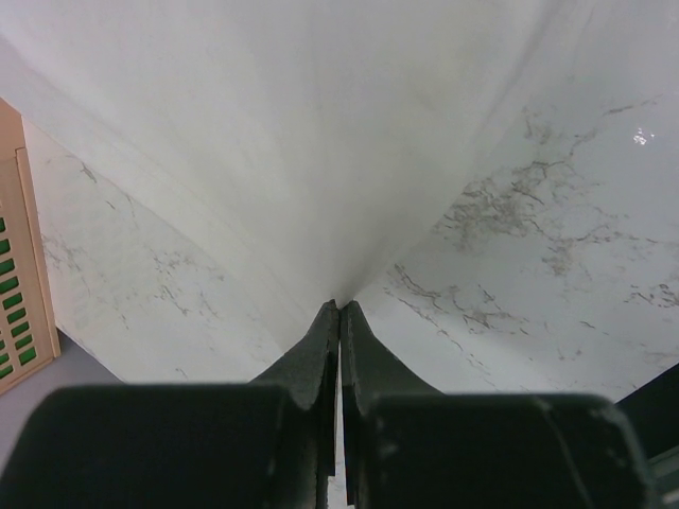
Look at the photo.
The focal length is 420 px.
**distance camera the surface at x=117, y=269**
around 0.281m

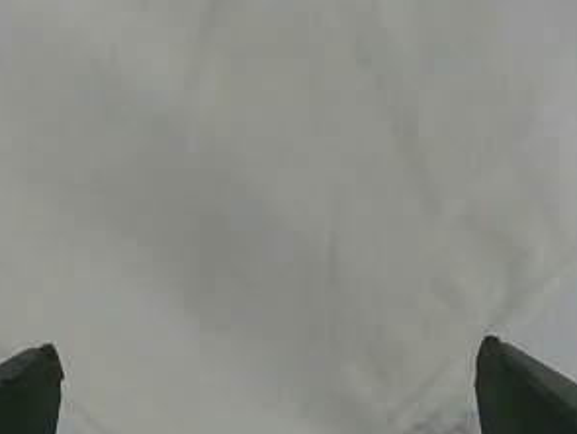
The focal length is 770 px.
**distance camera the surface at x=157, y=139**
around 0.245m

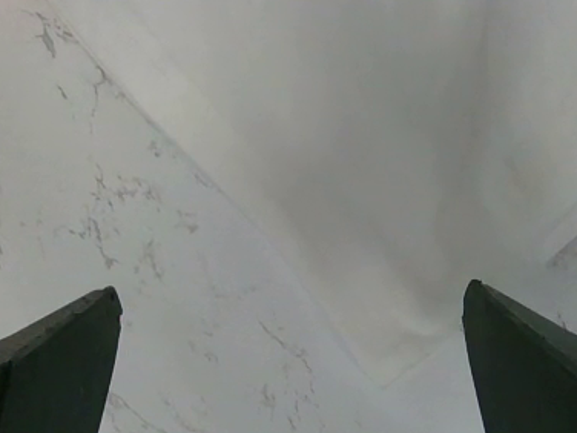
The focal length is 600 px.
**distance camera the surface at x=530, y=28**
around 0.163m

